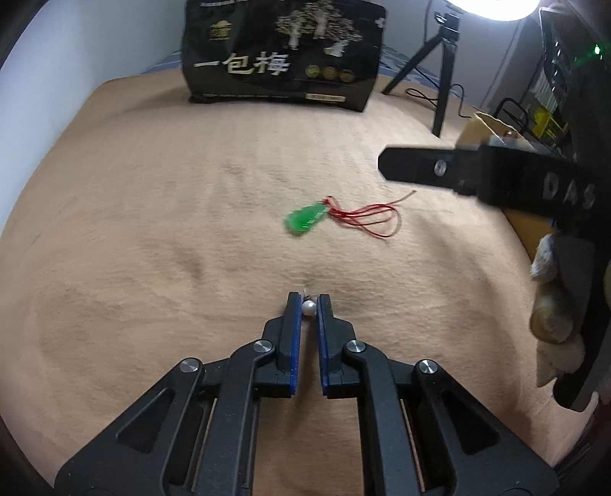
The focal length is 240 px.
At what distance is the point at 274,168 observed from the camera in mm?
179

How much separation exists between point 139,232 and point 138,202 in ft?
0.098

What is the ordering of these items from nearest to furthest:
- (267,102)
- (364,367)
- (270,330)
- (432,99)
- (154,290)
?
(364,367) → (270,330) → (154,290) → (267,102) → (432,99)

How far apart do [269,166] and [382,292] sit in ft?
0.412

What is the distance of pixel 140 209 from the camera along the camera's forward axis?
141 millimetres

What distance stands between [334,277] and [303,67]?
236mm

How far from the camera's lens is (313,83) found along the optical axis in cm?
23.1

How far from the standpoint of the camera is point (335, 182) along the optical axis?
0.587 ft

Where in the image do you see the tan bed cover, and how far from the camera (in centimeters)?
(153, 229), 13.5 centimeters

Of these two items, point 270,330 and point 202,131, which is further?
point 202,131

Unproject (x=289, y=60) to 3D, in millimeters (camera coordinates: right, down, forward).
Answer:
(-19, -206, 211)

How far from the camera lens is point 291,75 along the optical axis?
0.223m

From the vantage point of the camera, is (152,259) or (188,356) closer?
(188,356)

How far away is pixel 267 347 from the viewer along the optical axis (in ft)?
0.254

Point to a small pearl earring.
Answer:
(308, 307)

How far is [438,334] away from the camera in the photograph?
0.395 feet

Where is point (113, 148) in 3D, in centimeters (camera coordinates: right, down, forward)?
(-20.8, -9.9, 17.6)

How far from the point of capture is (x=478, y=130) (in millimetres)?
201

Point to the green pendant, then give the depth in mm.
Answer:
(306,220), 154 mm

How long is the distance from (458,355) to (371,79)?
0.954ft
